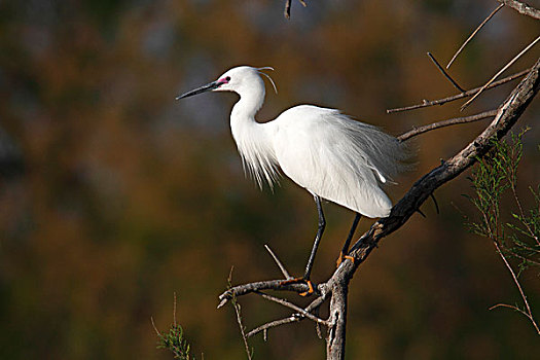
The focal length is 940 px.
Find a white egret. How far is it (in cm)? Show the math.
Location: (312, 150)
Edge pixels: (207, 84), (390, 202)
Apparent size = √((390 − 207)² + (202 − 84)²) = 218 px
True size ≈ 46.2 cm
Depth = focal length × true size / apparent size = 940 × 46.2 / 218 = 199.2 cm
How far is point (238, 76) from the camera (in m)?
2.127
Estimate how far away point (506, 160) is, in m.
1.470
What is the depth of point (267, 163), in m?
2.174
